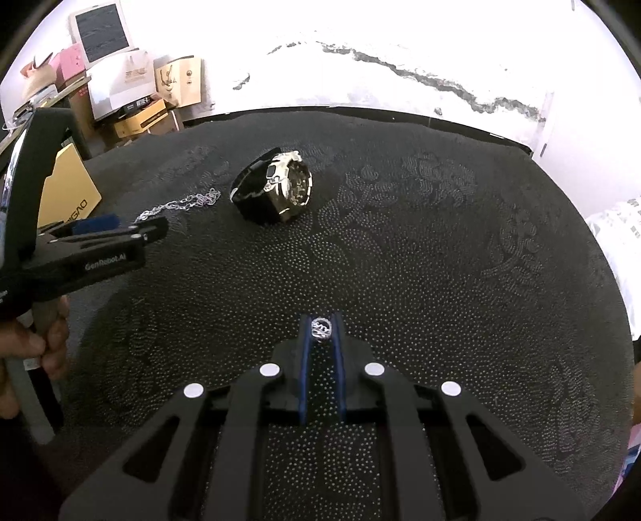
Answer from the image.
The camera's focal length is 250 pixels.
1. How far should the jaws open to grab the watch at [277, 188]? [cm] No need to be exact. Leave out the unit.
7
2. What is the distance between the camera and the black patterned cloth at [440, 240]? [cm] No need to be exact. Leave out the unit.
18
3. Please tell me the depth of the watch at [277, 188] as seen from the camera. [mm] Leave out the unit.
164
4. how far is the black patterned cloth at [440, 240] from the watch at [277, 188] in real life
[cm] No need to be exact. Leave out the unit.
13
